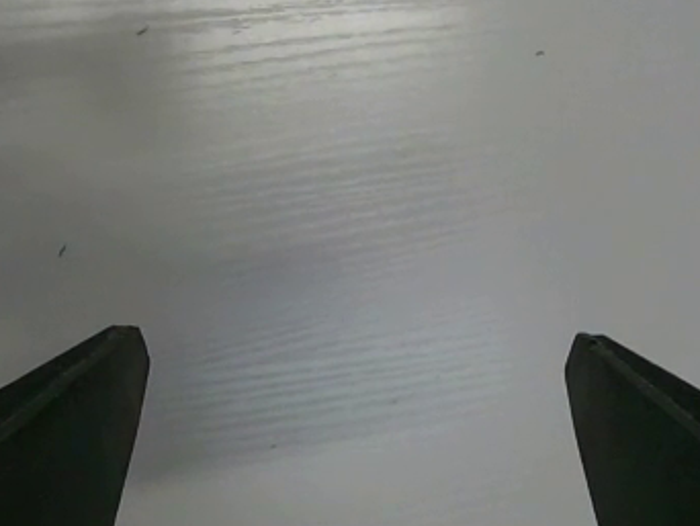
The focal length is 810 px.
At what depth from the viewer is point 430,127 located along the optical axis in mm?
254

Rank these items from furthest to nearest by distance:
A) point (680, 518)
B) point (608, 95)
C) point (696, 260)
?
point (696, 260) > point (608, 95) > point (680, 518)

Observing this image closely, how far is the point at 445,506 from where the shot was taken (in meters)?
0.290

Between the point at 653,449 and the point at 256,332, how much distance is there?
0.166 meters

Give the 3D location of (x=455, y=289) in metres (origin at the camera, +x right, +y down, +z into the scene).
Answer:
(0.035, 0.009, 0.270)

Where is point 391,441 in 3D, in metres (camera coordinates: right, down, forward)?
(0.014, 0.061, 0.278)

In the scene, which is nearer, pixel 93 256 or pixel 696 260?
pixel 93 256

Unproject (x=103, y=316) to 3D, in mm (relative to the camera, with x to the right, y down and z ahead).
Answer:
(-73, 16, 242)

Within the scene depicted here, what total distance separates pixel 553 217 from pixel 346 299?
0.251 ft

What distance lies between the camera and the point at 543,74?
26.0 centimetres

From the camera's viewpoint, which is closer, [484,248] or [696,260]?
[484,248]

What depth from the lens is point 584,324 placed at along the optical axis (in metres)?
0.287

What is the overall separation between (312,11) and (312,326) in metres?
0.098

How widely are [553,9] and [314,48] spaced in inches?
3.15

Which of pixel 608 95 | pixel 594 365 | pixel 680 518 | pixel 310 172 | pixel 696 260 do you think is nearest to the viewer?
pixel 680 518

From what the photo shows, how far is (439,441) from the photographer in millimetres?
283

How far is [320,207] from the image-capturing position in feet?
0.824

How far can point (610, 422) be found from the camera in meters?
0.122

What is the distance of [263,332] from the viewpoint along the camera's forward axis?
10.08 inches

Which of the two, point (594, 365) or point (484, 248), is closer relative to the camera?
point (594, 365)

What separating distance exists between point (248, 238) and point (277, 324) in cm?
2.9

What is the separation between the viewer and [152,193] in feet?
0.778

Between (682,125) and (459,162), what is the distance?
8.5 centimetres
